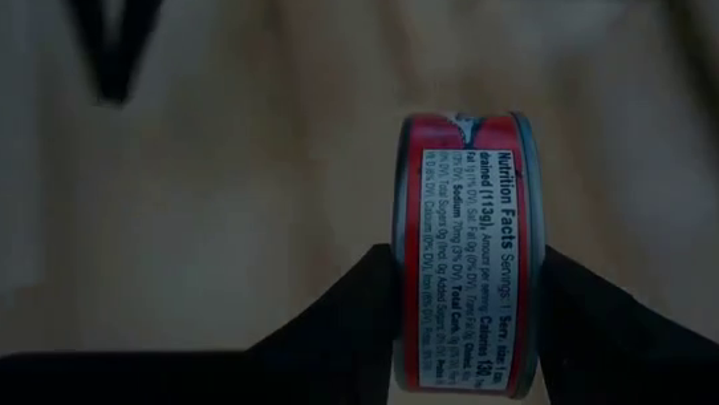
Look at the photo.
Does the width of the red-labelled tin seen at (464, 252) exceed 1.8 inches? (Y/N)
N

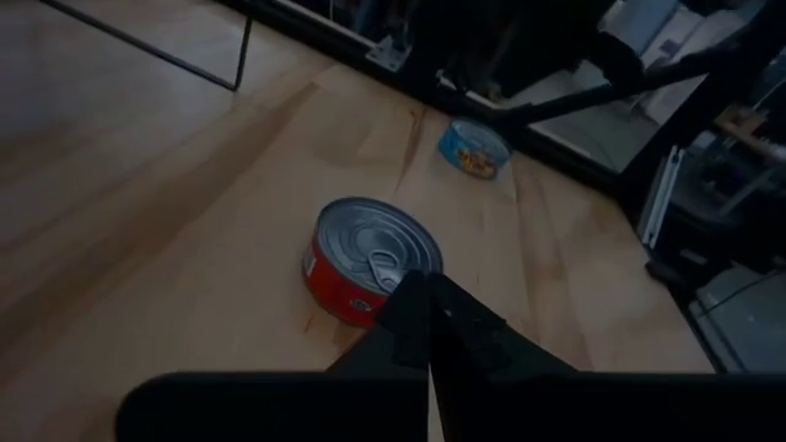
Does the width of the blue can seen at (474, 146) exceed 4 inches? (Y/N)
N

